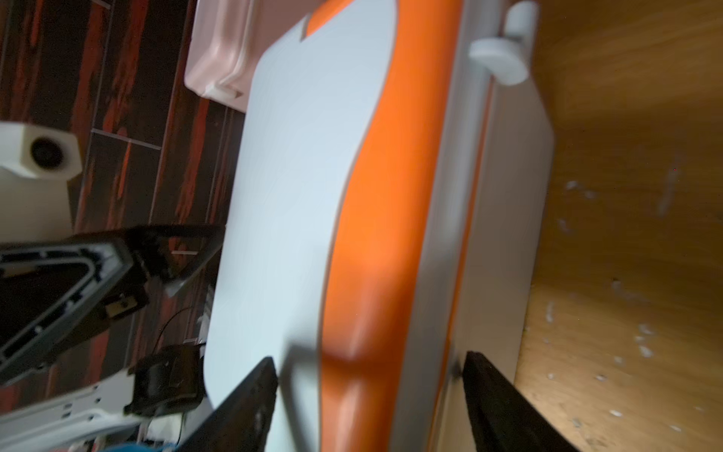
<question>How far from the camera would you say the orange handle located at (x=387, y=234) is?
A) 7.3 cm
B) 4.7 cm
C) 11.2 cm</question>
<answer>A</answer>
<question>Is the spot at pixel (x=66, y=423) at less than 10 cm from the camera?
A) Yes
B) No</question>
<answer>B</answer>
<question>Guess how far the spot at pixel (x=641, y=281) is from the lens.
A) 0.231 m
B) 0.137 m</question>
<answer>B</answer>
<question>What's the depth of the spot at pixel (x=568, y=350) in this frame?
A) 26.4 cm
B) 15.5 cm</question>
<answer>B</answer>
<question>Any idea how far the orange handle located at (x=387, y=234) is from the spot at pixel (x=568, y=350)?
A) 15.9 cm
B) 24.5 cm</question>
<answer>A</answer>
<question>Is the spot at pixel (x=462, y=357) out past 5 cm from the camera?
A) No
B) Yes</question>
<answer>B</answer>
